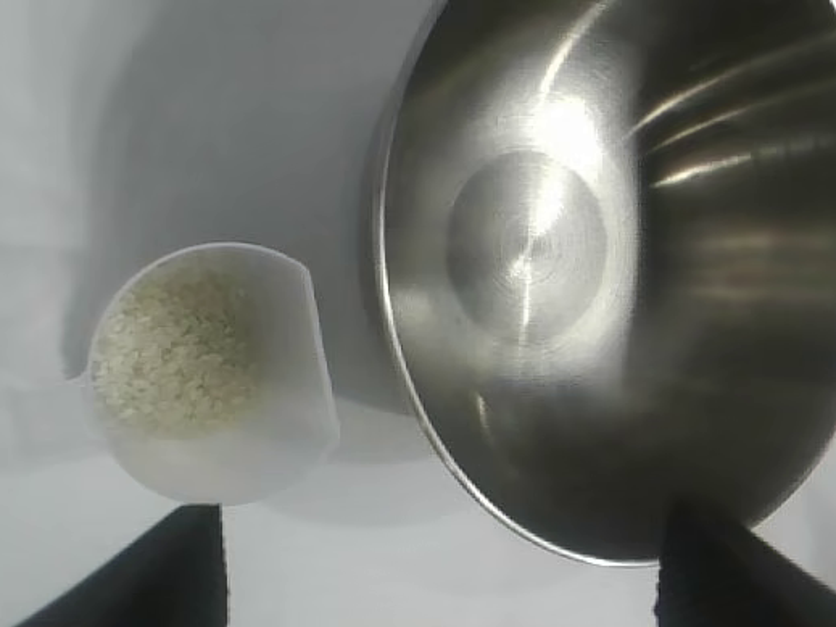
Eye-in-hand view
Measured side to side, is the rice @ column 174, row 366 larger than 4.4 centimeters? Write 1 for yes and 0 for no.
1
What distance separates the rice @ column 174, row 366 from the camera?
29.6 centimeters
